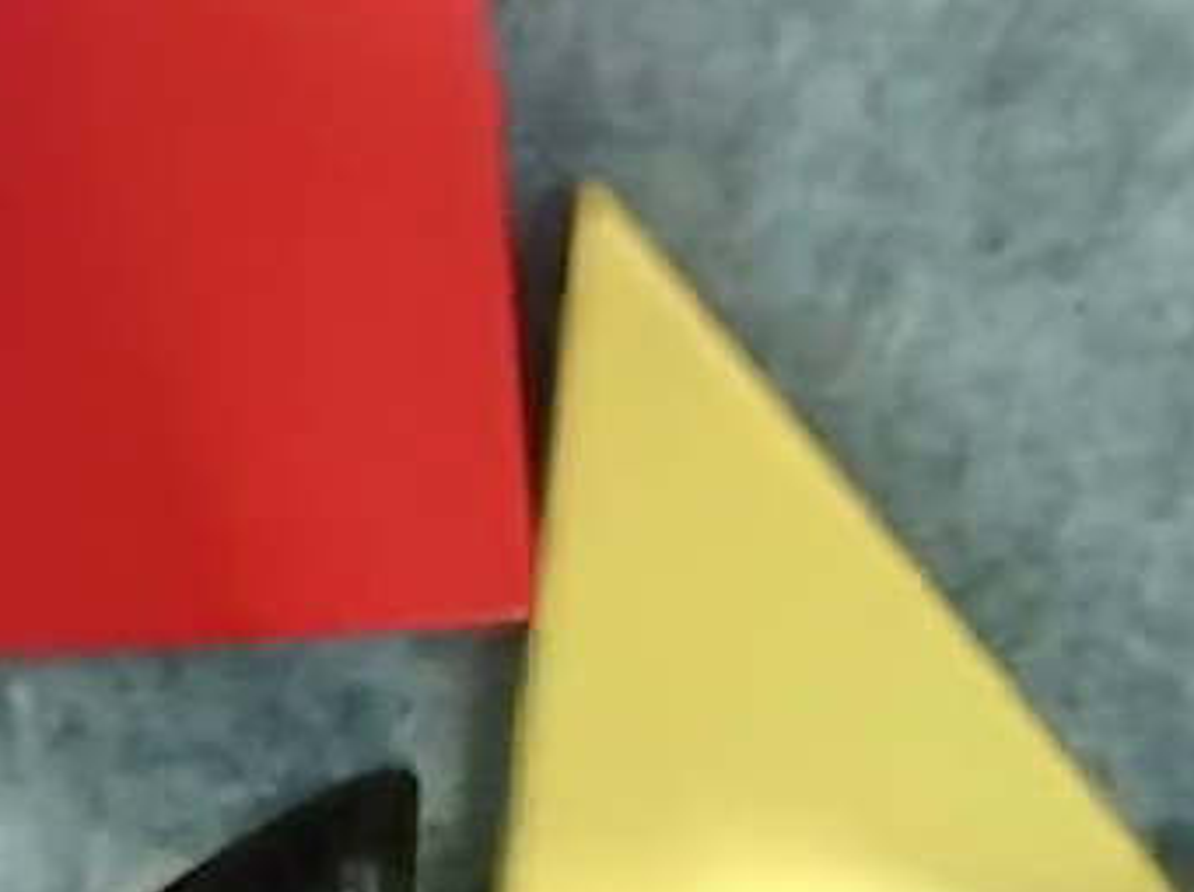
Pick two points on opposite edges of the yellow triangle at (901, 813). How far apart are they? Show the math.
True size ≈ 4.3 cm
Edge pixels: (513, 768), (1139, 841)
Apparent size = √((1139 − 513)² + (841 − 768)²) = 630 px
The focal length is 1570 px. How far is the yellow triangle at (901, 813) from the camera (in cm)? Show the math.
Depth = focal length × true size / apparent size = 1570 × 4.3 / 630 = 10.7 cm
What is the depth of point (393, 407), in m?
0.098
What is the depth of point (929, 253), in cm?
10.1
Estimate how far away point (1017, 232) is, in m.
0.101
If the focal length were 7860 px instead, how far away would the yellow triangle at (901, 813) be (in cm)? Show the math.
Depth = focal length × true size / apparent size = 7860 × 4.3 / 630 = 53.6 cm
